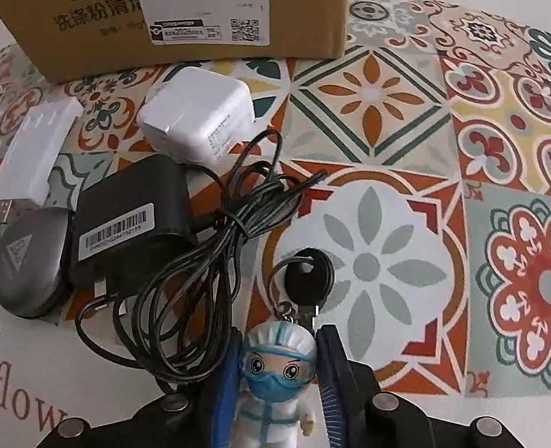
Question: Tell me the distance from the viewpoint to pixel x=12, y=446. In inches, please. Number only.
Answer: 4

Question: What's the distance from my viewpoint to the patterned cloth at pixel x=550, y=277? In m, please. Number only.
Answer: 0.12

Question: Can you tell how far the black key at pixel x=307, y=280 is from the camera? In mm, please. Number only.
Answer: 125

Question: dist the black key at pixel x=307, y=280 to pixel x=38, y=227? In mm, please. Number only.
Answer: 123

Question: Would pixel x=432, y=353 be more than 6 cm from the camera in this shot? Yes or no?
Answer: yes

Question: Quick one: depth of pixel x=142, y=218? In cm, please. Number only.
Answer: 12

